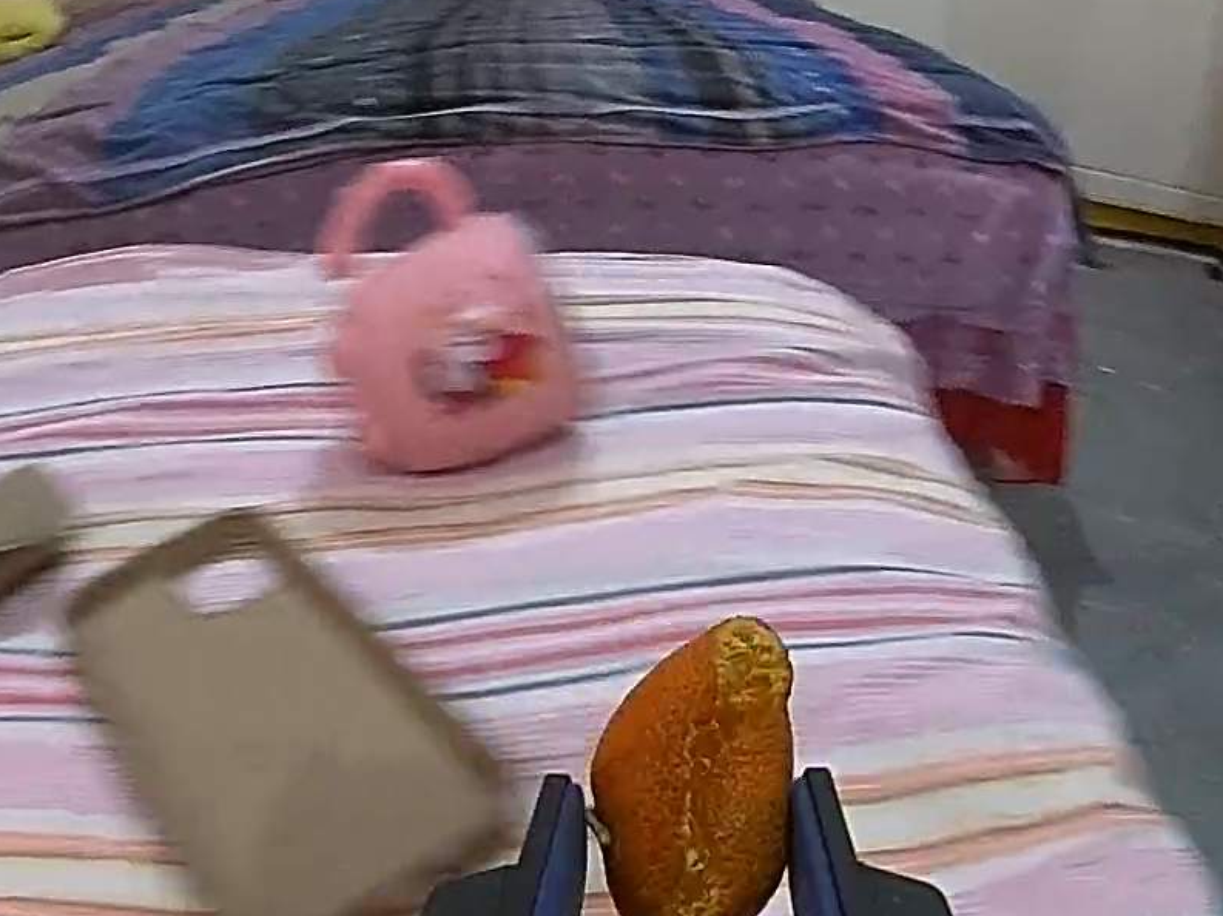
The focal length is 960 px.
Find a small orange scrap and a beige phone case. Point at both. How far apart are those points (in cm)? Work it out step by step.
Small orange scrap: pixel (696, 754), depth ≈ 10.9 cm
Beige phone case: pixel (301, 774), depth ≈ 20.8 cm
Gap in the image plane ≈ 9.5 cm
Depth gap = 20.8 − 10.9 = 9.9 cm
Total distance = √(gap in the image plane² + depth gap²) = √(9.5² + 9.9²) = 13.7 cm
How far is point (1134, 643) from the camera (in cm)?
101.9
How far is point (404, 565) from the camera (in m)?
0.271
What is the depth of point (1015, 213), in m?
0.843
